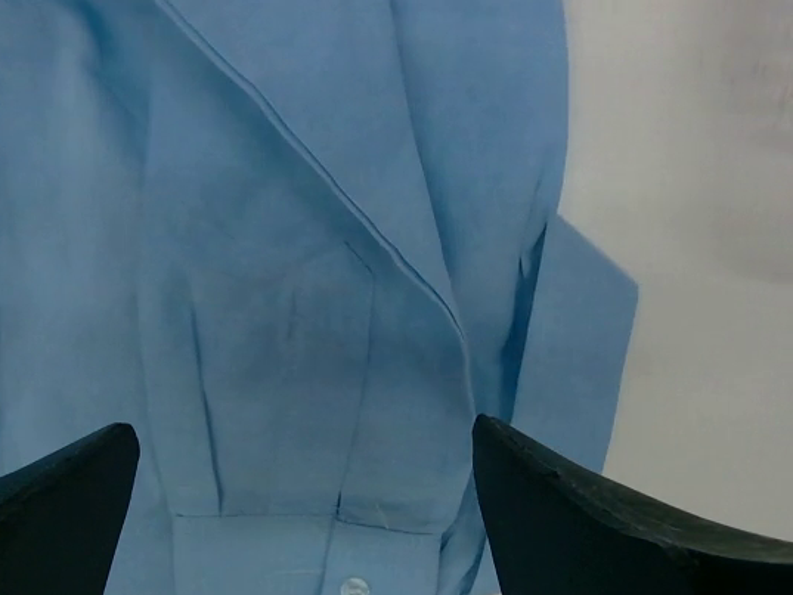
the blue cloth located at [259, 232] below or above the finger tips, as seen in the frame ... above
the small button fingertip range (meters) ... 0.123
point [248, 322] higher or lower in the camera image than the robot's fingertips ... higher
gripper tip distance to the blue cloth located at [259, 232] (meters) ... 0.092
